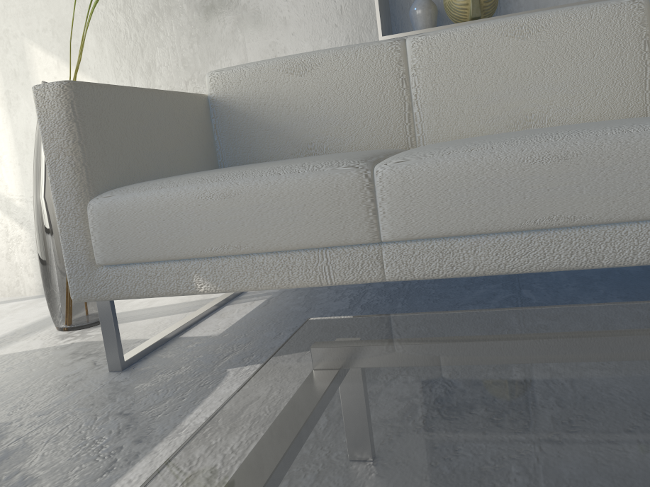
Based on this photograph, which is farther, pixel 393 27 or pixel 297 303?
pixel 393 27

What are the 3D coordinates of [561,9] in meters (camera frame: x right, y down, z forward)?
(0.56, -0.56, 1.48)

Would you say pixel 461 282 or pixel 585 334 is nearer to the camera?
pixel 585 334

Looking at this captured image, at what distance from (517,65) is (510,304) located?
1.91ft

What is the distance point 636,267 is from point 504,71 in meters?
0.60

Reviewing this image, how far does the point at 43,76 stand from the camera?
7.05 feet

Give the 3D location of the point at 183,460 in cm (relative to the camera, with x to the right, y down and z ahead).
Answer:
(-10, 16, 45)

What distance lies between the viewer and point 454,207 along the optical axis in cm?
102

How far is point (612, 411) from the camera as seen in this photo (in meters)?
0.44

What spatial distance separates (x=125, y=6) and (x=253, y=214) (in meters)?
1.26

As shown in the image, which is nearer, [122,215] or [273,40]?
[122,215]

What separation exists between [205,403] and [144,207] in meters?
0.38

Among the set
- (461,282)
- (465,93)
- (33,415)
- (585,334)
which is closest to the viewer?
(585,334)

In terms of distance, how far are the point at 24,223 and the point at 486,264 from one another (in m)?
1.84

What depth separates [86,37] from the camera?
6.83 ft

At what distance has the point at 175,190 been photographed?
45.7 inches

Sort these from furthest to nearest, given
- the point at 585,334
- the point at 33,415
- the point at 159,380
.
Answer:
the point at 159,380, the point at 33,415, the point at 585,334

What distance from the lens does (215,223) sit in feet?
3.75

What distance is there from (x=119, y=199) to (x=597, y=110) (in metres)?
1.11

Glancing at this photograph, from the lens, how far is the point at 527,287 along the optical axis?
1.53 metres

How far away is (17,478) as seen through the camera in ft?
2.88

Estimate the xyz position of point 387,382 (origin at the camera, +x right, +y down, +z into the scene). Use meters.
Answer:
(0.05, 0.12, 0.55)

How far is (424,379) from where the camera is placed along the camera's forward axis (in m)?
0.54
